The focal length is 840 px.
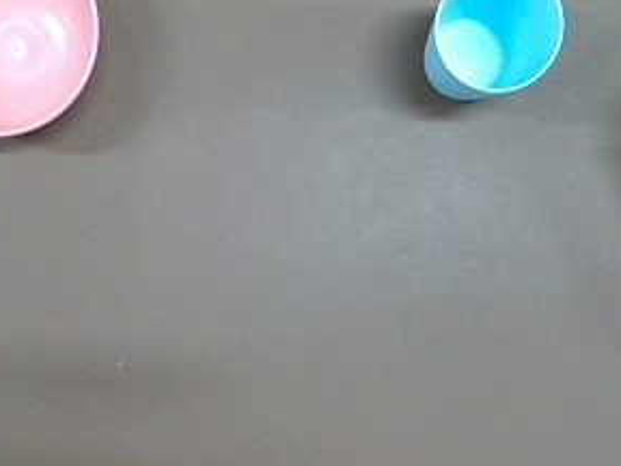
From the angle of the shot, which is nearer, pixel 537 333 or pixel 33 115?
pixel 33 115

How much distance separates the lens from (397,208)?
601 millimetres

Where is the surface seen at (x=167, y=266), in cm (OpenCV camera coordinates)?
(-10.2, 2.4, 58.9)

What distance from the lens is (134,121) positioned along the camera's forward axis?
590 mm

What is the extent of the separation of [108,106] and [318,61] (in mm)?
148

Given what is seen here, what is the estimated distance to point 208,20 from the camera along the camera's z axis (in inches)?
23.45

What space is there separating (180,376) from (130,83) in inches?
8.22

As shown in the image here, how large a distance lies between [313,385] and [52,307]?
0.195m

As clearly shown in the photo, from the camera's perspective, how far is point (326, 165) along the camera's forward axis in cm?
59.8

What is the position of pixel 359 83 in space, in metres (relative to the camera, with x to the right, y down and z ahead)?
(0.032, -0.102, 0.601)

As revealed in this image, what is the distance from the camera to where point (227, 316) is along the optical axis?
0.591 m

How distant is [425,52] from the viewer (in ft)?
1.935

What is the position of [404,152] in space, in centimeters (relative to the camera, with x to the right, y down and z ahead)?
(6.3, -5.4, 60.2)

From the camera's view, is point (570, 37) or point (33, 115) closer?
point (33, 115)

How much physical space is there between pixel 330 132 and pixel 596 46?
0.189m

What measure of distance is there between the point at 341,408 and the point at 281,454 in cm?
5.5

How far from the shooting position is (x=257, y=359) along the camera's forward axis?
1.939ft

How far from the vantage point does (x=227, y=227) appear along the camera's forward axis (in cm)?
59.2

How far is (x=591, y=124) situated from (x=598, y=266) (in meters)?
0.098

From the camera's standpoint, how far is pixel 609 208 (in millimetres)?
611
